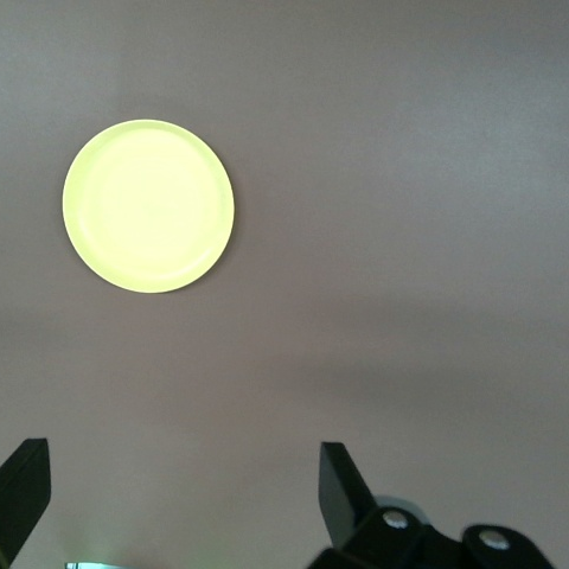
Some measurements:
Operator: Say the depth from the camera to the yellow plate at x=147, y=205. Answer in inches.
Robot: That's 20.1in.
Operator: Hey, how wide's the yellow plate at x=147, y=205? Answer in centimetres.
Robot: I'd put it at 18.7cm.
